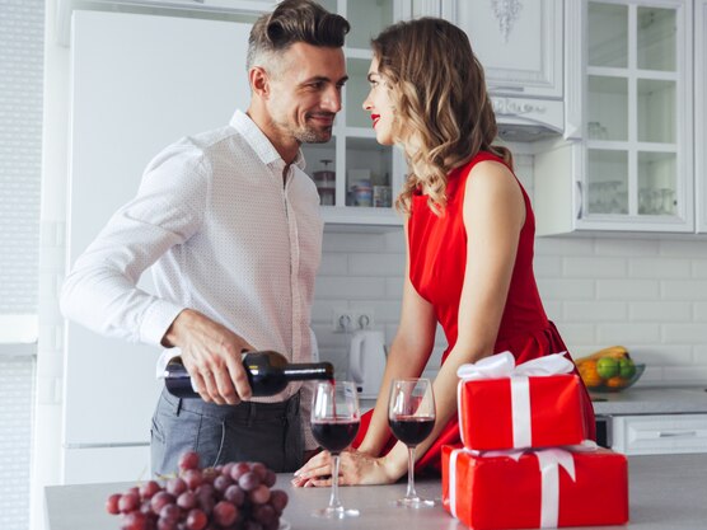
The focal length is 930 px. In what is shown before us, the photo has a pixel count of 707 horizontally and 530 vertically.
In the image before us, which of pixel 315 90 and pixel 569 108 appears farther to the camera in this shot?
pixel 569 108

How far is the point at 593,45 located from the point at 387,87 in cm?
206

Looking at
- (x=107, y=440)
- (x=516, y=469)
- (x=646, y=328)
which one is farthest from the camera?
(x=646, y=328)

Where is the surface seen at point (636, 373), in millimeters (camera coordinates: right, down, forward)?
(1125, 430, 3693)

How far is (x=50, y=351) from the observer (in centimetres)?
326

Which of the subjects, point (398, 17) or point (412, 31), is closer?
point (412, 31)

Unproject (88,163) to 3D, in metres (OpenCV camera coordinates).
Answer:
(-0.80, -0.31, 2.79)

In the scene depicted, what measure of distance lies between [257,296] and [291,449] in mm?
353

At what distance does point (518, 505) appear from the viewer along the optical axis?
1343mm

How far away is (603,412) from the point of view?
329cm

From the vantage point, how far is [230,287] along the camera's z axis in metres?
2.06

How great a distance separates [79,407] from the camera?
275 centimetres

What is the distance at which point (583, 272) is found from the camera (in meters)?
4.04

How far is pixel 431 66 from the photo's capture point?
192 centimetres

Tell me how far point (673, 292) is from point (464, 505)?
10.1 ft

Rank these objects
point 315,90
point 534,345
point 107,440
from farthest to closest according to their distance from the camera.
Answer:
point 107,440 → point 315,90 → point 534,345

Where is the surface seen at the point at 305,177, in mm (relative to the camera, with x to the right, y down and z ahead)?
(-125, -231, 2435)

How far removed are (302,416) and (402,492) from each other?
24.4 inches

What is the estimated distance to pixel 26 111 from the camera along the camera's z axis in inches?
145

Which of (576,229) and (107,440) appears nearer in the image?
(107,440)

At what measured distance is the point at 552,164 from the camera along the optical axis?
382 centimetres

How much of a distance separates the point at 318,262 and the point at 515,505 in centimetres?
108

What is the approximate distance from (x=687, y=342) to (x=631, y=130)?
103 cm
